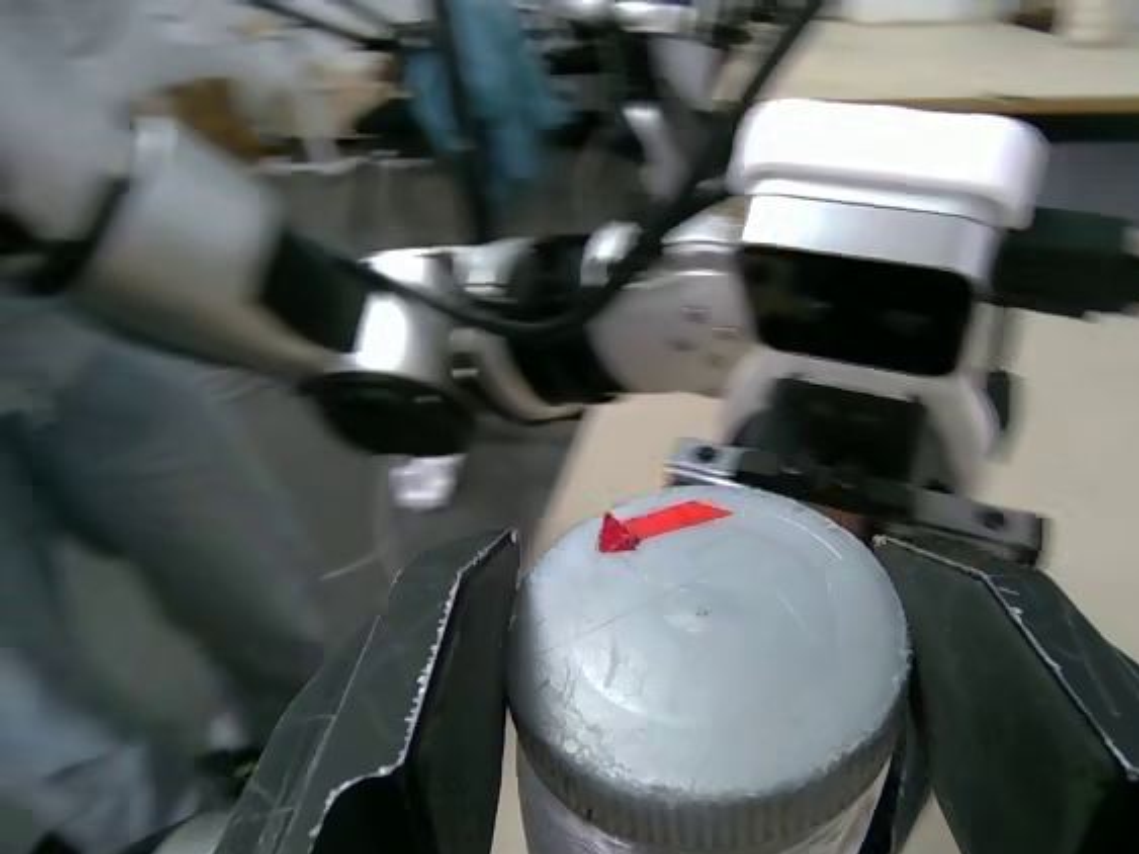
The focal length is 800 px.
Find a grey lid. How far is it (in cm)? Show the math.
Position in the image: (709, 678)
Endpoints: (513, 644), (900, 693)
Apparent span = √((900 − 513)² + (693 − 644)²) = 390 px
Physical span ≈ 4.1 cm
Distance = focal length × physical span / apparent span = 800 × 4.1 / 390 = 8.4 cm
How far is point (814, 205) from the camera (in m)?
0.139
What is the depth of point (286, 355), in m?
0.286
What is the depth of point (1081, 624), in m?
0.071
